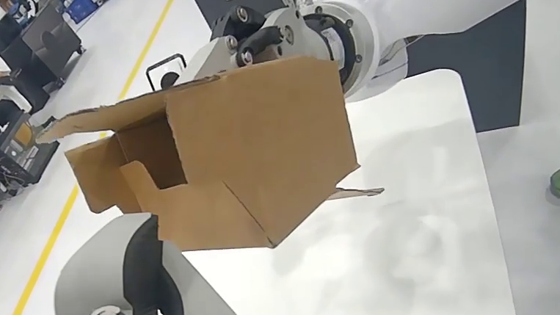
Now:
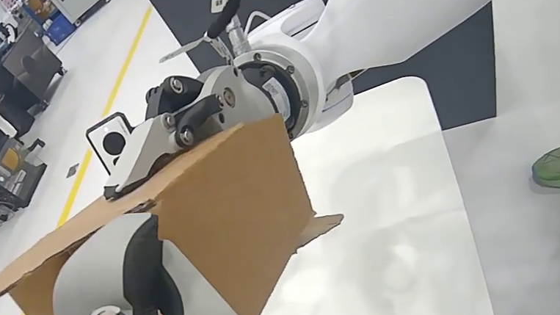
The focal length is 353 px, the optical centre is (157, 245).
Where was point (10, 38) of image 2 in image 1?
[31, 12]
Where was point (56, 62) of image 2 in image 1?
[75, 39]
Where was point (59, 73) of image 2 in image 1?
[77, 52]
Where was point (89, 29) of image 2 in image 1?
[112, 9]
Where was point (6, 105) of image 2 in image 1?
[23, 79]
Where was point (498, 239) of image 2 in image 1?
[510, 246]
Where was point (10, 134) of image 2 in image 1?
[25, 109]
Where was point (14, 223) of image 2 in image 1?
[23, 198]
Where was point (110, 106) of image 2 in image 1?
[127, 88]
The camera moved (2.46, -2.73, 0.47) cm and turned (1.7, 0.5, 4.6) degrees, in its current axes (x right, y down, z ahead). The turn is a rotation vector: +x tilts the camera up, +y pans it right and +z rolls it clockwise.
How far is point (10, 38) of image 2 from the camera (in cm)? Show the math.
Match in image 1: (31, 12)
Lens distortion: too large to triangulate
Depth ≈ 398.5 cm
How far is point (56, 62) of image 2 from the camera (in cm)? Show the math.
Match in image 1: (75, 39)
Lens distortion: small
With the camera's turn undone = (75, 39) rotated by (-1.7, -0.5, -4.6) degrees = (57, 60)
Shift in y = 60 - 62 = -2 px, too small to triangulate
Depth ≈ 410.4 cm
